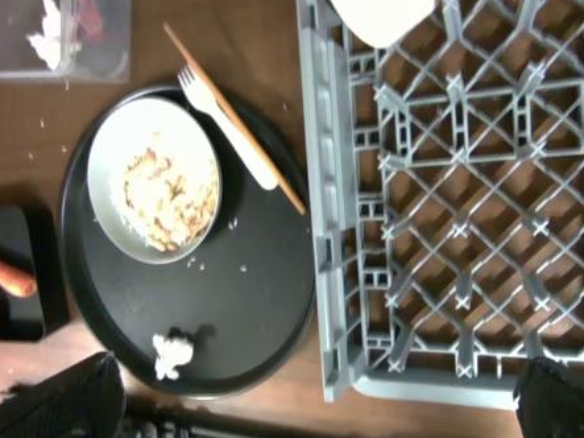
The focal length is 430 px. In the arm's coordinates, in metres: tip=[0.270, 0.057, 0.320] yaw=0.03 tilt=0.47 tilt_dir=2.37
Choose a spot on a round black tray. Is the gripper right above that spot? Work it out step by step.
Round black tray: pixel (237, 301)
Where the gripper would land: (438, 228)
Error right in the image ≈ -0.217 m
Error up in the image ≈ -0.094 m
Image right, in the arm's axes = (cos(yaw), sin(yaw)) = (cos(0.03), sin(0.03)) = (1.000, 0.030)
Image up, in the arm's axes = (-sin(yaw), cos(yaw)) = (-0.030, 1.000)
Move = error right * image right + error up * image up = -0.217 * (1.000, 0.030) + (-0.094) * (-0.030, 1.000) = (-0.214, -0.101) m
Goal = tip + move = (0.270, 0.057) + (-0.214, -0.101) = (0.056, -0.044) m
Distance to move = sqrt((-0.214)^2 + (-0.101)^2) = 0.237 m
Lined up (within 0.02 m)? 0.237 >= 0.02, so no
